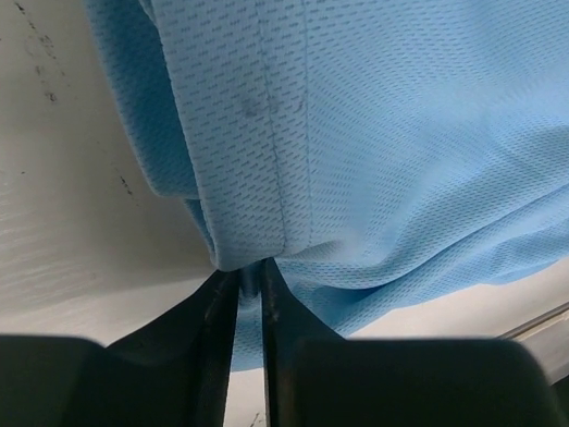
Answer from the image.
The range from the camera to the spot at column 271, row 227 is 0.114 metres.
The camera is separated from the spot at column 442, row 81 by 0.128 metres.
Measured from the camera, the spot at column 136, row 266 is 0.128 metres away.
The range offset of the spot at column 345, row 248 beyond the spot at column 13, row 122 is 0.064 metres.
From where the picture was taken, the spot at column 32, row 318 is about 0.123 metres away.
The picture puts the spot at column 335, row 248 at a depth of 0.144 metres.
